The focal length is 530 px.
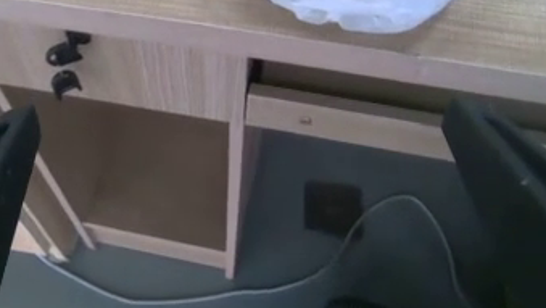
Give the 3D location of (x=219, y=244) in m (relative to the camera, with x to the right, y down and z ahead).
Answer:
(-0.097, 0.158, 0.909)

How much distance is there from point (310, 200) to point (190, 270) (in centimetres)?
28.0

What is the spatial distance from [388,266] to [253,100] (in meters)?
0.666

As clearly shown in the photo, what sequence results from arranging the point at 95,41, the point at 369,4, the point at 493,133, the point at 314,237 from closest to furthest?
the point at 493,133
the point at 369,4
the point at 95,41
the point at 314,237

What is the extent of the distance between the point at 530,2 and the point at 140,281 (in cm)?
79.8

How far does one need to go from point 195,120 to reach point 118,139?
0.508 ft

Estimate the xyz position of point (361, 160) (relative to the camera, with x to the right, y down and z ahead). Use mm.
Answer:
(179, 14, 1155)

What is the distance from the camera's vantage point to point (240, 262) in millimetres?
1019

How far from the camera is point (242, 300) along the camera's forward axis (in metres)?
0.985

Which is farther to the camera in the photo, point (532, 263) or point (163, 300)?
point (163, 300)

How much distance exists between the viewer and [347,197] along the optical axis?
1.107 m

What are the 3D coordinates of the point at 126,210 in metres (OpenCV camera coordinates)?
(-0.268, 0.103, 0.916)

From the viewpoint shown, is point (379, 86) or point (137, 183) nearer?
point (379, 86)

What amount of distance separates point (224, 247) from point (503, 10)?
0.615m

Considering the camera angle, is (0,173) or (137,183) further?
(137,183)

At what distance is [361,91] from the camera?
0.473 metres

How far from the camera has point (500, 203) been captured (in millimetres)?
114

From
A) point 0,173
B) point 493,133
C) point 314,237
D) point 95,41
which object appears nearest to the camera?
point 0,173

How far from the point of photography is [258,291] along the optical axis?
992mm

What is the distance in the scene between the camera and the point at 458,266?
3.494ft

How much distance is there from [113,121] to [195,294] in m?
0.361

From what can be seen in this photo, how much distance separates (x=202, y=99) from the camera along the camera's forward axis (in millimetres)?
487

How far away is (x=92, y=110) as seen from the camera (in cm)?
83.9
